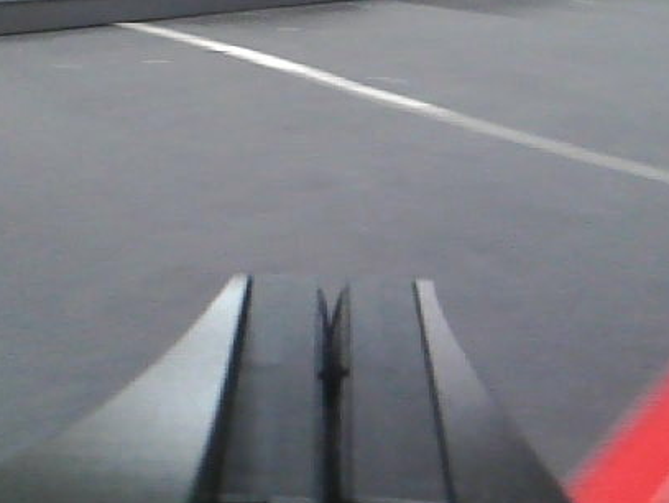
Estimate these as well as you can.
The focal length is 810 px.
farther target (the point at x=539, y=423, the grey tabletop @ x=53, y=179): The grey tabletop @ x=53, y=179.
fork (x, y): Not in this picture.
